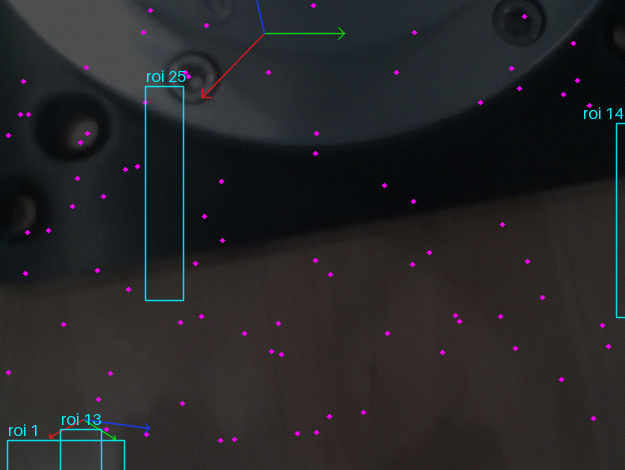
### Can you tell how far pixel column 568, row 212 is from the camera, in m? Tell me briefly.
Roughly 0.178 m from the viewpoint.

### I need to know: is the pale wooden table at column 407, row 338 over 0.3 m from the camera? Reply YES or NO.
NO

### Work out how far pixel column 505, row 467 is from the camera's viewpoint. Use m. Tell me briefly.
Maybe 0.175 m.

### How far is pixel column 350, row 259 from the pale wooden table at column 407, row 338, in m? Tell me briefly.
About 0.017 m.

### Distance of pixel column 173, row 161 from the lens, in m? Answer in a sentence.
That's 0.179 m.

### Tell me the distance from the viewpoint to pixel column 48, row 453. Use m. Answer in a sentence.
It's roughly 0.180 m from the lens.

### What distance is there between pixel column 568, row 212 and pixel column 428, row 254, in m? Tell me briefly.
~0.026 m

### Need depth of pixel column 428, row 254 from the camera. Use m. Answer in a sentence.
It's about 0.179 m away.

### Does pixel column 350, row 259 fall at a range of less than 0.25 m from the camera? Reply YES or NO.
YES

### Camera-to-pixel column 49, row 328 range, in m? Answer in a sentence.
Its depth is about 0.182 m.

